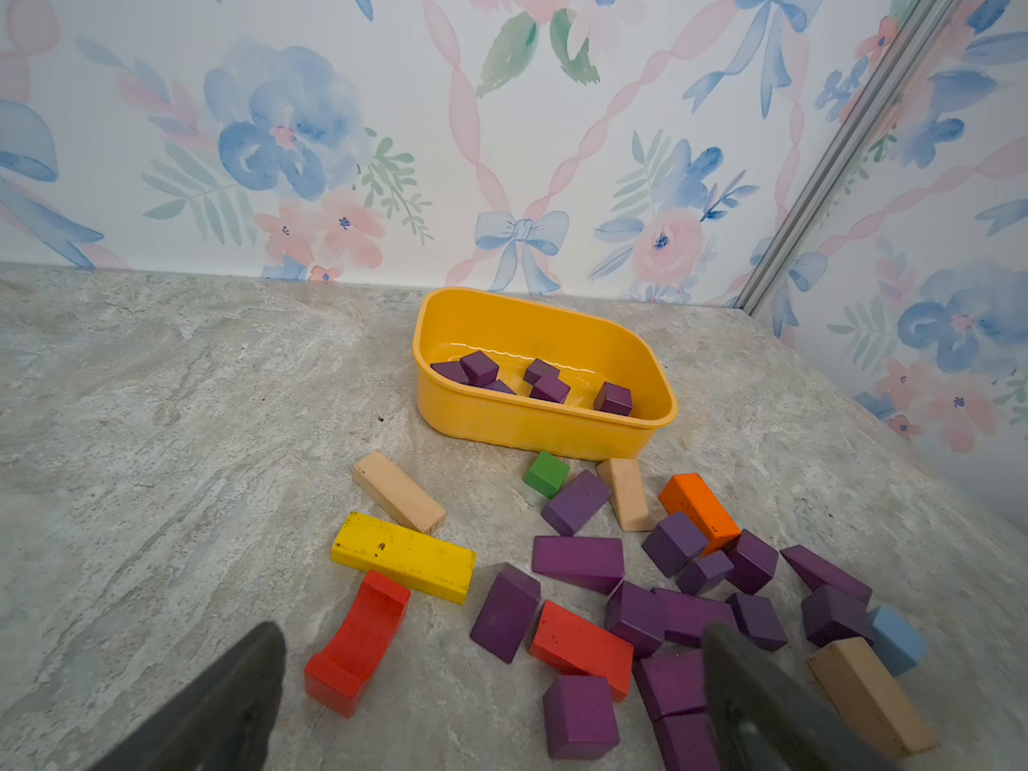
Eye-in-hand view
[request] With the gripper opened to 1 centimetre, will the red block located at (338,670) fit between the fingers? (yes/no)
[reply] No.
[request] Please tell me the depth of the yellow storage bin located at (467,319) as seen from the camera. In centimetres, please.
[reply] Around 46.8 centimetres.
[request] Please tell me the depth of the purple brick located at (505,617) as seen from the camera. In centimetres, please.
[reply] Around 26.4 centimetres.
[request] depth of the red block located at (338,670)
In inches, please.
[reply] Around 8.4 inches.
